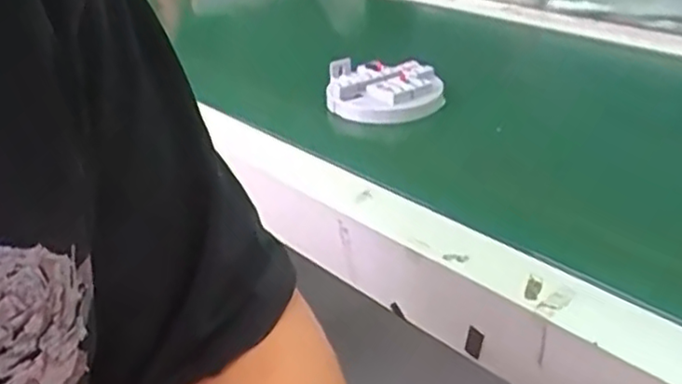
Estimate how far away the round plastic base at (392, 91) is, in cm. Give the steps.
Edge pixels: (325, 91), (443, 94)
Physical size ≈ 10.5 cm
Apparent size = √((443 - 325)² + (94 - 91)²) = 118 px
Focal length ≈ 700 px
Distance = focal length · physical size / apparent size = 700 · 10.5 / 118 = 62.3 cm
